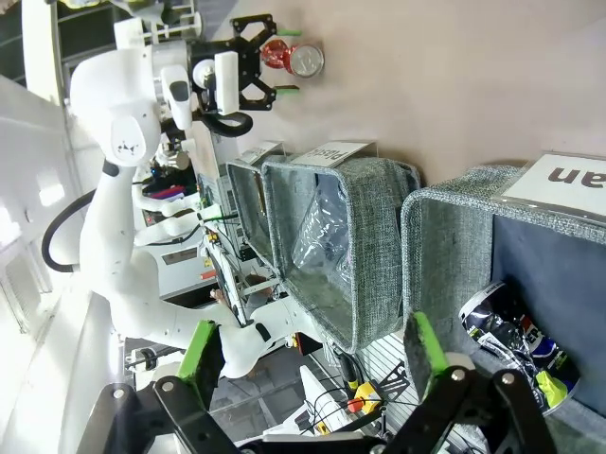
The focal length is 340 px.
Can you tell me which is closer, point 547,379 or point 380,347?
point 547,379

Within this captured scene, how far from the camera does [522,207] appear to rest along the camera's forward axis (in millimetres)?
172

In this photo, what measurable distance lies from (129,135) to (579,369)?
0.61 metres

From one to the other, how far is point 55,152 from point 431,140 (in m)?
5.00

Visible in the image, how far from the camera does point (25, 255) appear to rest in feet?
7.73

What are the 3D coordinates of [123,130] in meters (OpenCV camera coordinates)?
(-0.263, -0.152, 0.441)

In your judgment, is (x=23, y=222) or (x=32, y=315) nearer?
(x=32, y=315)

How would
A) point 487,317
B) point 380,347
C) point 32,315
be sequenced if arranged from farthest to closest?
point 32,315 → point 380,347 → point 487,317

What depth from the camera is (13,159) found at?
246.2 cm

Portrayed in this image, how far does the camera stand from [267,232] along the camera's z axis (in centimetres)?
91.4

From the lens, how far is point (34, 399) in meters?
1.72

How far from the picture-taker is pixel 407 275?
289 mm

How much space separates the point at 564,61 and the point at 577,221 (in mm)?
129

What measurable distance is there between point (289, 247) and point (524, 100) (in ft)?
1.56

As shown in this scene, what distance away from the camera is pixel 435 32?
0.27 metres

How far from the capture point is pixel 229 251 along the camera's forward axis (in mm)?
2629

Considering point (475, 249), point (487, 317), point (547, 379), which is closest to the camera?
point (547, 379)

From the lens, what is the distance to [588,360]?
0.20 meters

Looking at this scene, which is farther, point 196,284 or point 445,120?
point 196,284

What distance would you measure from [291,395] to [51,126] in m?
5.04

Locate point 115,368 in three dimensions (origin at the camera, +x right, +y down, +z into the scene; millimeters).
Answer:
(-2471, 1773, 3797)

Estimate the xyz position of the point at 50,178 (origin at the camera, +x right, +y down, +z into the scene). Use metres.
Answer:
(-3.144, -0.687, 3.423)

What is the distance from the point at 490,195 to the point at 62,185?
499.0 centimetres
